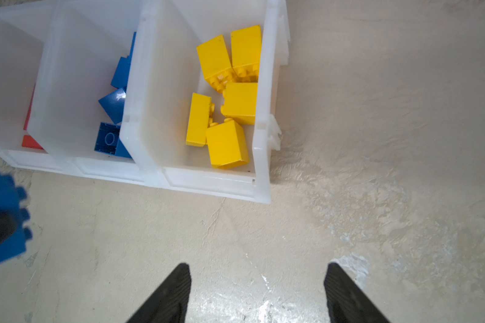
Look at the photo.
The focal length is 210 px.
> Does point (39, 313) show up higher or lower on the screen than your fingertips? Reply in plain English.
Point (39, 313) is lower in the image.
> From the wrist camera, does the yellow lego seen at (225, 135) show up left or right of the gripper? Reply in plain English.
Confirmed: left.
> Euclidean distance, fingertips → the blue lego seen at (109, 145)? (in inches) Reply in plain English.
9.2 inches in a straight line.
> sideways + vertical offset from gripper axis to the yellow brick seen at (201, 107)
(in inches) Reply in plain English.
2.2 inches left and 1.4 inches up, then it's aligned.
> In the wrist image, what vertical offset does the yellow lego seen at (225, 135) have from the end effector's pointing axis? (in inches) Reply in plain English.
About 0.6 inches up.
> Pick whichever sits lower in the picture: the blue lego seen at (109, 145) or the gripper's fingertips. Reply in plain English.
The gripper's fingertips are lower in the picture.
